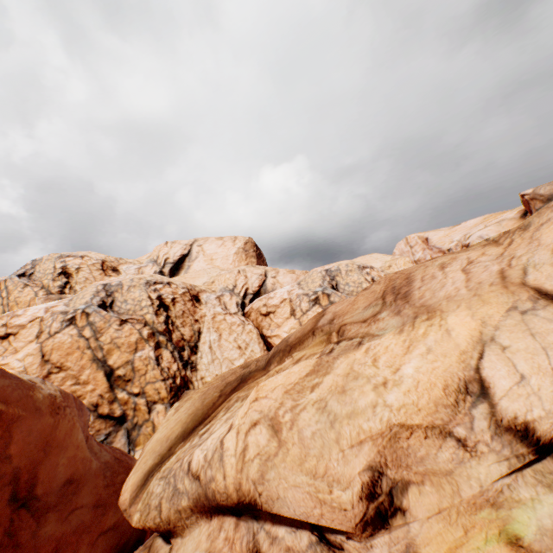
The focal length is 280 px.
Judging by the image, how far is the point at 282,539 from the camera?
15.0ft

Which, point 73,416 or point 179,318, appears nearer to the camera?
point 73,416

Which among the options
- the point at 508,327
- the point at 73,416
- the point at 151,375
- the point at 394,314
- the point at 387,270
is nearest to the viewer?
the point at 508,327

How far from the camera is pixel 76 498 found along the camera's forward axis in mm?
8711

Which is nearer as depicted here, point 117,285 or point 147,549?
point 147,549

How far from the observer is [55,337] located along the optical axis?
2612cm

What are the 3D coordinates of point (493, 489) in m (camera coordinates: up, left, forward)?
(-3.13, -3.20, 4.07)

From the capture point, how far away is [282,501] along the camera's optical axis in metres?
4.25

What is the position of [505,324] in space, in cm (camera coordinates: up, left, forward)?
(-87, -414, 499)

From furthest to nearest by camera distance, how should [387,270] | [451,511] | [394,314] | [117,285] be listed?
[387,270]
[117,285]
[394,314]
[451,511]

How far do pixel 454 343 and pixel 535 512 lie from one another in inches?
95.1

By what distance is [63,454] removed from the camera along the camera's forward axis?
8688mm

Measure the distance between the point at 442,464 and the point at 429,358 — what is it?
157 cm

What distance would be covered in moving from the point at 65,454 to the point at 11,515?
180cm

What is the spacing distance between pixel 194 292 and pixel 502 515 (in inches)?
1439

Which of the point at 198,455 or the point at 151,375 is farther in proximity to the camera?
the point at 151,375

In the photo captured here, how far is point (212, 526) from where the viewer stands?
19.5 ft

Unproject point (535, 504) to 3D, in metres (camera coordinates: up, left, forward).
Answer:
(-3.26, -3.70, 3.96)

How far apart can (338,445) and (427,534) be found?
5.65ft

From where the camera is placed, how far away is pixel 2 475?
23.1 ft

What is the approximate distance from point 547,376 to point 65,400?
43.9ft

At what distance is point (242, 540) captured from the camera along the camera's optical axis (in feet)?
16.7

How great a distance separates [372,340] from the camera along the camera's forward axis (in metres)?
5.90
